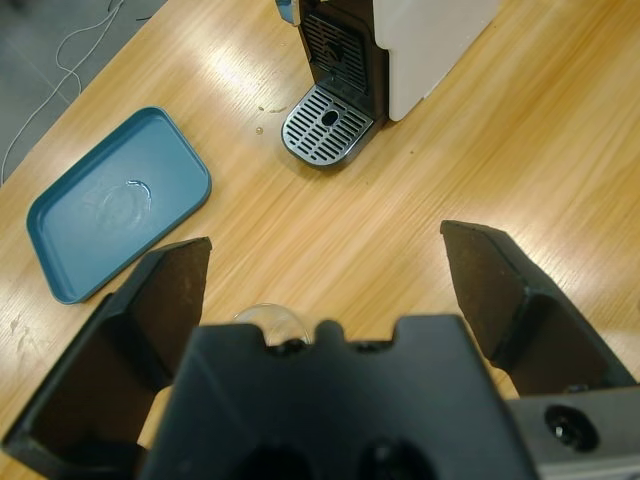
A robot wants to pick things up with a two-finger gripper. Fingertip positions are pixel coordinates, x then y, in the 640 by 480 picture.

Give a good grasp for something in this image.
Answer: [[84, 151], [97, 175]]

